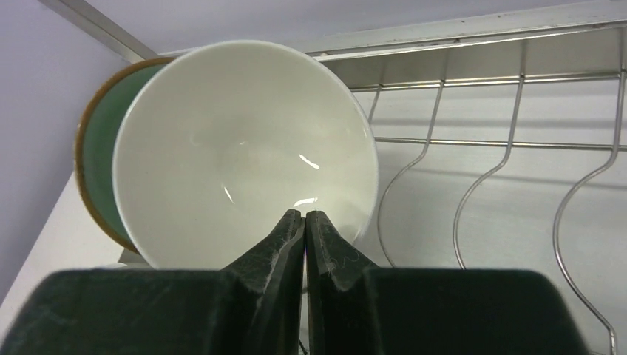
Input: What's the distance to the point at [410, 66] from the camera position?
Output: Roughly 182 mm
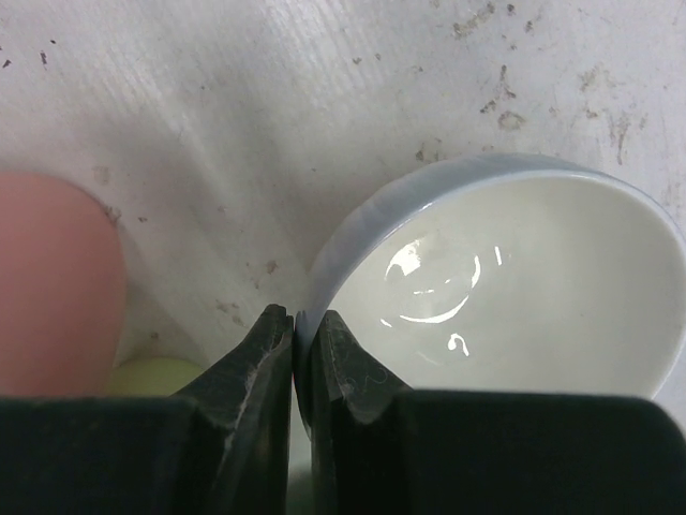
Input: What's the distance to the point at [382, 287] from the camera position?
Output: Roughly 181 mm
